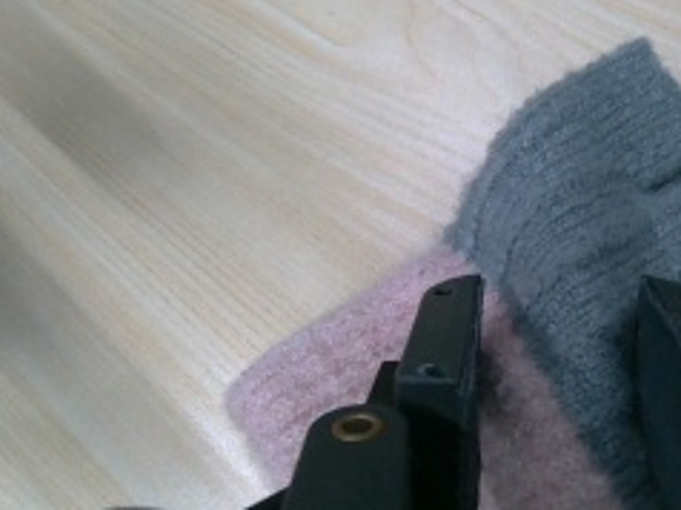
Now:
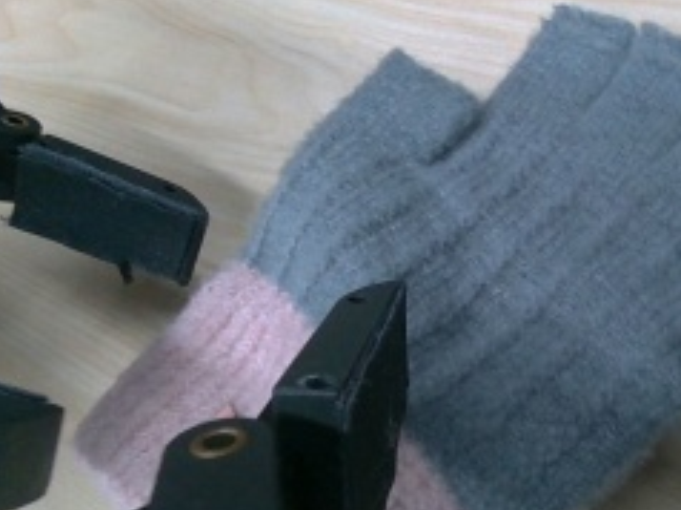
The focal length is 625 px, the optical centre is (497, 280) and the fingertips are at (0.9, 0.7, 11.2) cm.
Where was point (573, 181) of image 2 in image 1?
out of view
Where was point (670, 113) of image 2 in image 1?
out of view
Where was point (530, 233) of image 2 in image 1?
out of view
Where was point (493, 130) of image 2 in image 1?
out of view
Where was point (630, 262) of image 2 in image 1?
out of view
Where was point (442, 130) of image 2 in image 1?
[670, 158]
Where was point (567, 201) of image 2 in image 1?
out of view
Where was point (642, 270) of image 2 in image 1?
out of view
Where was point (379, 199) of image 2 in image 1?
[608, 215]
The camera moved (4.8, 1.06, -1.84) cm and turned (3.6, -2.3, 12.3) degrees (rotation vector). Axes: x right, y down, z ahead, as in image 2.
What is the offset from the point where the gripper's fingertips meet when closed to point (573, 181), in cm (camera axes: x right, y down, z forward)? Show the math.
In image 1: out of view, so can't triangulate
Estimated depth: about 14.5 cm
Right of the camera = (x - centre x) * depth / focal length = (573 - 497) * 14.5 / 625 = 1.8 cm
Down from the camera = (y - centre y) * depth / focal length = (181 - 280) * 14.5 / 625 = -2.3 cm
Offset = (right, down, depth) - fingertips = (1.8, -2.3, 14.5) - (0.9, 0.7, 11.2) = (0.9, -3.0, 3.3) cm
If I closed now, would that point be between the fingertips? no
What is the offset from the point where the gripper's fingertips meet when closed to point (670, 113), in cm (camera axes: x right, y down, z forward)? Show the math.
In image 1: out of view, so can't triangulate
Estimated depth: about 14.5 cm
Right of the camera = (x - centre x) * depth / focal length = (670 - 497) * 14.5 / 625 = 4.0 cm
Down from the camera = (y - centre y) * depth / focal length = (113 - 280) * 14.5 / 625 = -3.9 cm
Offset = (right, down, depth) - fingertips = (4.0, -3.9, 14.5) - (0.9, 0.7, 11.2) = (3.1, -4.6, 3.3) cm
If I closed now, would that point be between the fingertips? no
